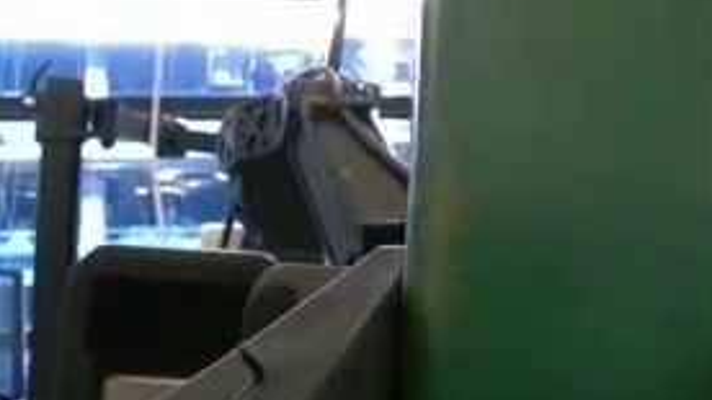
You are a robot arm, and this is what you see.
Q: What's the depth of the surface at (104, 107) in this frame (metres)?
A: 1.103 metres.
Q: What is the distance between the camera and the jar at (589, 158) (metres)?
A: 0.085 metres.
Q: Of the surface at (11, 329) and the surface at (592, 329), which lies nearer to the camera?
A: The surface at (592, 329).
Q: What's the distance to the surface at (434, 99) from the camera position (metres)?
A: 0.091 metres.
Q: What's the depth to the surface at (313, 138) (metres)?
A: 0.441 metres.
